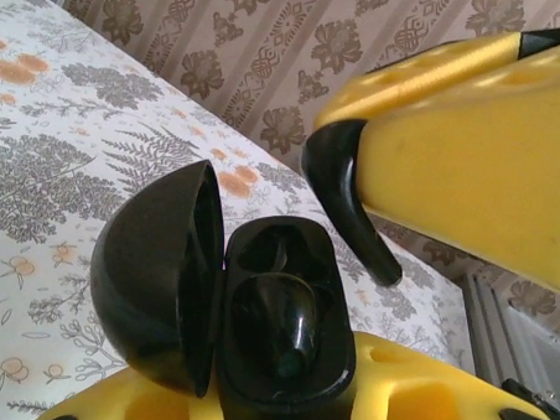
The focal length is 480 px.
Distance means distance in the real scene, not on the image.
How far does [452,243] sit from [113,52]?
2.056ft

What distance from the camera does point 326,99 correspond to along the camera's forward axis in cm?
64.6

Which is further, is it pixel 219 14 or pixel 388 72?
pixel 219 14

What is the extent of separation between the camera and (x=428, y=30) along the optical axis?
58.1 cm

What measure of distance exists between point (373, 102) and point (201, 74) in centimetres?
62.1

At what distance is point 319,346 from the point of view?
0.068 meters

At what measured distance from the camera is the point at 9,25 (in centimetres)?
51.9

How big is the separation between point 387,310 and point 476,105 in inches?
17.00

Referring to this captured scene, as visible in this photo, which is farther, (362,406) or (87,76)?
(87,76)

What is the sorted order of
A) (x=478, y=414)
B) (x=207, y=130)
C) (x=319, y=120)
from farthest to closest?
1. (x=207, y=130)
2. (x=319, y=120)
3. (x=478, y=414)

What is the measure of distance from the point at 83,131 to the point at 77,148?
0.103 feet

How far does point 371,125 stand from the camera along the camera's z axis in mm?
81

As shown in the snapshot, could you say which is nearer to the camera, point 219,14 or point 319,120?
point 319,120

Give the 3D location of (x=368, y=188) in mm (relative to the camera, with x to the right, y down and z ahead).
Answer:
(15, -4, 81)

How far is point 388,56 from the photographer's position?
1.985ft

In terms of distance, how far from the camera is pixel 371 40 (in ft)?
1.980

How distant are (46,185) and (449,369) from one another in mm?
345

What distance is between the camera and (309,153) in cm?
8.7

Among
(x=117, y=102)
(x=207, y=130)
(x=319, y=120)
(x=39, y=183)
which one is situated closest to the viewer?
(x=319, y=120)

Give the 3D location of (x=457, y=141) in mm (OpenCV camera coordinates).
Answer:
(28, -11, 75)

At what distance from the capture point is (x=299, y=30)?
622 mm

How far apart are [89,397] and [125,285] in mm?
19

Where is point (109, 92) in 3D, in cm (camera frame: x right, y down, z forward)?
(-18.8, -13.0, 52.3)
